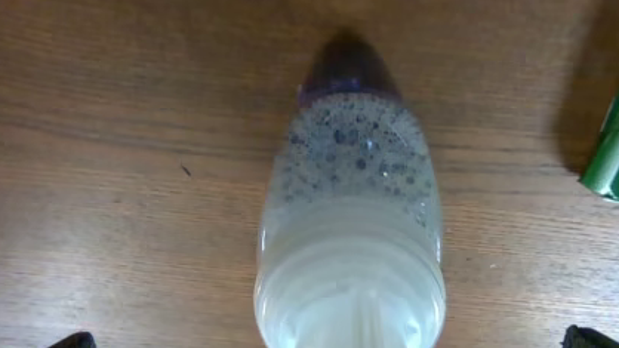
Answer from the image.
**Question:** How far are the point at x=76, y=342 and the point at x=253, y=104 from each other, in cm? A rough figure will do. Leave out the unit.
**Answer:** 14

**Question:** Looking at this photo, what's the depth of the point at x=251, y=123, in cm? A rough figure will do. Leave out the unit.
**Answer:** 22

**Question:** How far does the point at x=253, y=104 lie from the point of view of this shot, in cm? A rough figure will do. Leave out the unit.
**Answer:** 22

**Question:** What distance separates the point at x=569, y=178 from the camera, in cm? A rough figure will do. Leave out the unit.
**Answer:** 22

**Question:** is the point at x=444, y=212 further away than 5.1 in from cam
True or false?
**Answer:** True

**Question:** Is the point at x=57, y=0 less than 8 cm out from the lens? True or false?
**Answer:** False

